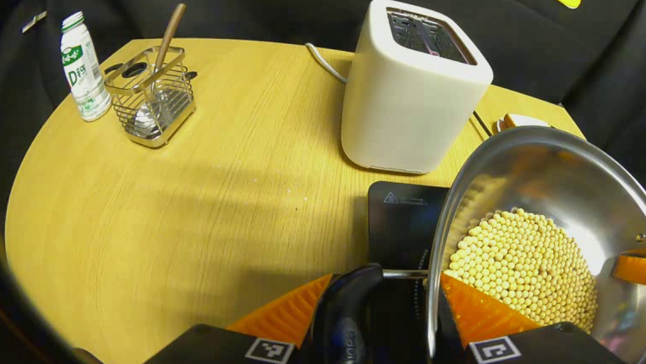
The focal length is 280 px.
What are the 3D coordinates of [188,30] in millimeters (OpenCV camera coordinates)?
(-370, -402, 525)

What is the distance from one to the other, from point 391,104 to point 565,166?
0.557 ft

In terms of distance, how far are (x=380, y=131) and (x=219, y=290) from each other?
235 mm

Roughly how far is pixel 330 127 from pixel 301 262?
208mm

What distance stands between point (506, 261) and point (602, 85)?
963 mm

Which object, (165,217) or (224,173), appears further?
(224,173)

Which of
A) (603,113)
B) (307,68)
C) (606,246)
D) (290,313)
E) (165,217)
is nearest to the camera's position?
(290,313)

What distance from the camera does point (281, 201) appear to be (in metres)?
0.289

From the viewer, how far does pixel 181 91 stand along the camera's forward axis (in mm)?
310

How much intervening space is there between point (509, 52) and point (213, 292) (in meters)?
0.846

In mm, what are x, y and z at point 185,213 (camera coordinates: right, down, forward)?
(-149, 41, 264)

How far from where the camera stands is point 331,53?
49.1 centimetres

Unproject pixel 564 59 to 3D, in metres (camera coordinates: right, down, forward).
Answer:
(0.715, -0.420, 0.506)

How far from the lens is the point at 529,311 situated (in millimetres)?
132

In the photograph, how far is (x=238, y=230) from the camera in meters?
0.263

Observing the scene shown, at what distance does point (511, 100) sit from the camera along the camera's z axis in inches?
17.89

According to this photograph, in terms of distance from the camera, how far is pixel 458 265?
153mm

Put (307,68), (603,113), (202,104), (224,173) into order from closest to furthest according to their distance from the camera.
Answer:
1. (224,173)
2. (202,104)
3. (307,68)
4. (603,113)

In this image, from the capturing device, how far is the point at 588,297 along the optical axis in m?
0.130

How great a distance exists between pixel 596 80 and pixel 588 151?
846 mm

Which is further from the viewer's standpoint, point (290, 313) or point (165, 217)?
point (165, 217)

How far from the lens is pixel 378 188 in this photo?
0.241 m
